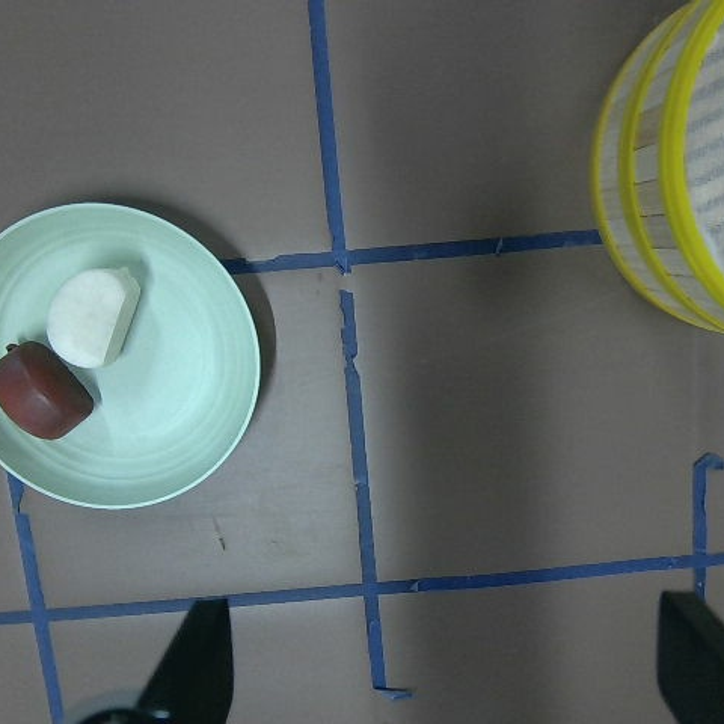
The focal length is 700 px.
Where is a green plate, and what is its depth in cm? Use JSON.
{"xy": [175, 398], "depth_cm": 47.9}
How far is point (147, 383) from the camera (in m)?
0.48
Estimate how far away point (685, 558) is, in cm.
51.1
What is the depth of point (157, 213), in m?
0.46
